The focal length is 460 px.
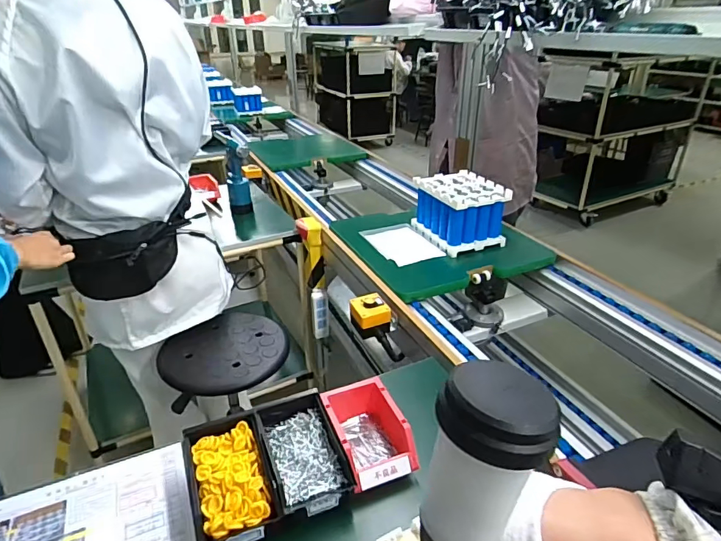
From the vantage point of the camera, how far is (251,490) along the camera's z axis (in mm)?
617

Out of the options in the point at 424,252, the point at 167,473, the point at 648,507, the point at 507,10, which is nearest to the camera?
the point at 648,507

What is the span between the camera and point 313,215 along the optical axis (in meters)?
1.499

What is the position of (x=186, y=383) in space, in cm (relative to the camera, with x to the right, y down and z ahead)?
(-40.6, 26.4, 106.8)

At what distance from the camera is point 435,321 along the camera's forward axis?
40.24 inches

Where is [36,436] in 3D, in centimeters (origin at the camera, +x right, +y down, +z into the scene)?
(-123.5, 63.3, 174.7)

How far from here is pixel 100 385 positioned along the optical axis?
1.542 metres

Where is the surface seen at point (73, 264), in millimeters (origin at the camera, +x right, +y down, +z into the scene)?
(-625, -13, 998)

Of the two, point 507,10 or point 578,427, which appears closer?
point 507,10

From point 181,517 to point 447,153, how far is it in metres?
1.607

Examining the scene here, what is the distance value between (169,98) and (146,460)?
2.314 ft

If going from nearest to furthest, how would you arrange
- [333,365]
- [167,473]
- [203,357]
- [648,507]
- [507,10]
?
[648,507] < [167,473] < [507,10] < [203,357] < [333,365]

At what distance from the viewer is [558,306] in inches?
47.36

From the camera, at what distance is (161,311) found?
111.7 centimetres

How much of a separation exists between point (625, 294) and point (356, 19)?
145.4 cm

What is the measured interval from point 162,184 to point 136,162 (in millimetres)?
85

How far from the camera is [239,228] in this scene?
166.9 cm

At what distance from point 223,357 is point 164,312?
18.1 centimetres

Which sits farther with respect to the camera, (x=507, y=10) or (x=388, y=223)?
(x=388, y=223)

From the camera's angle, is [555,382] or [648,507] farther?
[555,382]

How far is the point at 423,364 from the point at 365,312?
6.56 inches

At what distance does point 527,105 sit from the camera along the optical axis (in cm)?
168.8

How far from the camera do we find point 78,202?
934mm
